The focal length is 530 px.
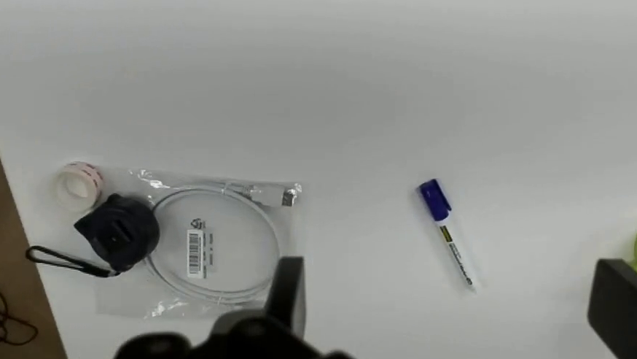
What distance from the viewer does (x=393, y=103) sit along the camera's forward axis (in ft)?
1.602

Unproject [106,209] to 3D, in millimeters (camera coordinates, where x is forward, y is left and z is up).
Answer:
(485, 187, -28)

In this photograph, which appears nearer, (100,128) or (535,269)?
(100,128)

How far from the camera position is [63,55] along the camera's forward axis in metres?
0.475

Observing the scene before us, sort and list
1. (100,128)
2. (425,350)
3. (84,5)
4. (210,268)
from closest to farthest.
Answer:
(84,5)
(100,128)
(210,268)
(425,350)

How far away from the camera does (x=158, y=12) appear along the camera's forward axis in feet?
1.520

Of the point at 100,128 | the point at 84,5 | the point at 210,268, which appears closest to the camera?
the point at 84,5

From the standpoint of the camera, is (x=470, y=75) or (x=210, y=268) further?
(x=210, y=268)

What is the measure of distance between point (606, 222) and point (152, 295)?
0.470 metres

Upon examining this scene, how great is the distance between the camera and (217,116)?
49.2cm

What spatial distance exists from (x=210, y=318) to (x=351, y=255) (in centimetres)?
16.2

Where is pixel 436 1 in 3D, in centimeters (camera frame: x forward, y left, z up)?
(46.0, -10.1, 15.1)

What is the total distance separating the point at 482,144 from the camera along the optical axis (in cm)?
50.1

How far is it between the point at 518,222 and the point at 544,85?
13.7 centimetres

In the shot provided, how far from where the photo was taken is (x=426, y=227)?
529mm

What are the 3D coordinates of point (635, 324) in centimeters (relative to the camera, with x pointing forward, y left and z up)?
(12.9, -8.0, -3.7)

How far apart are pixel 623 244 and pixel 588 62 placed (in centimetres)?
19.9

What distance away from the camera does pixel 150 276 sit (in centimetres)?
54.1

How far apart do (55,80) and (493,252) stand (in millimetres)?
440

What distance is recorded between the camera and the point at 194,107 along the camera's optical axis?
19.24 inches

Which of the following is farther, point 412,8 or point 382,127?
point 382,127

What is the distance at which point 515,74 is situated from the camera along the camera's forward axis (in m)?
0.481

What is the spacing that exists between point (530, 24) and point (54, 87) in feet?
1.366
